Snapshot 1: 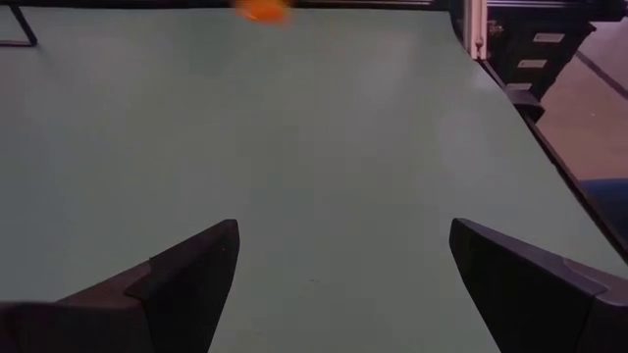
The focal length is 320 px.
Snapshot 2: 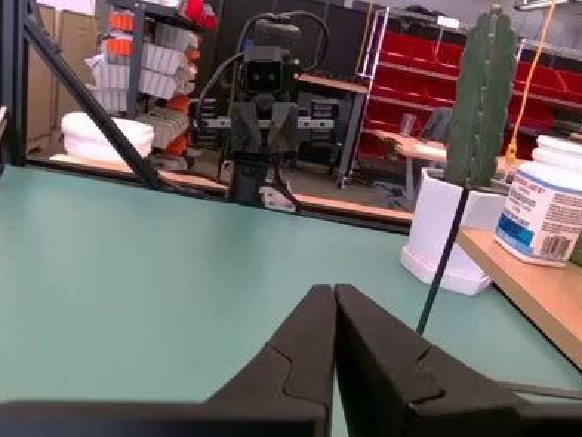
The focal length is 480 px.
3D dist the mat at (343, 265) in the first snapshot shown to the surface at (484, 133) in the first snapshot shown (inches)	7.5
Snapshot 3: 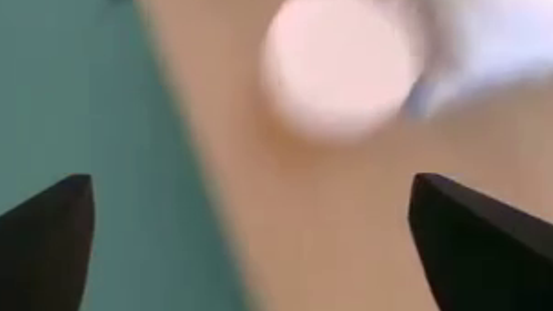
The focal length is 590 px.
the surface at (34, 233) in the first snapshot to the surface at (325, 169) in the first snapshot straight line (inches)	8.2
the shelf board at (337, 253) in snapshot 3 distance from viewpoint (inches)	9.0
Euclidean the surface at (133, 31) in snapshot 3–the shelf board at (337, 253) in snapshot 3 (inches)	8.7
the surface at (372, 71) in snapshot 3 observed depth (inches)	7.0
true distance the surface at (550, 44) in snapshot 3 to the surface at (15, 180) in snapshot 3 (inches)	11.7
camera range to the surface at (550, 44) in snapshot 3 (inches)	7.2
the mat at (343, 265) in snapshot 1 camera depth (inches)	8.2
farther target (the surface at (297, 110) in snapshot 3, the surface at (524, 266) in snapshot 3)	surface at (297, 110) in snapshot 3
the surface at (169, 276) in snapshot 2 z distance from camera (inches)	20.2
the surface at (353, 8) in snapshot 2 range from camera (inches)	164.7
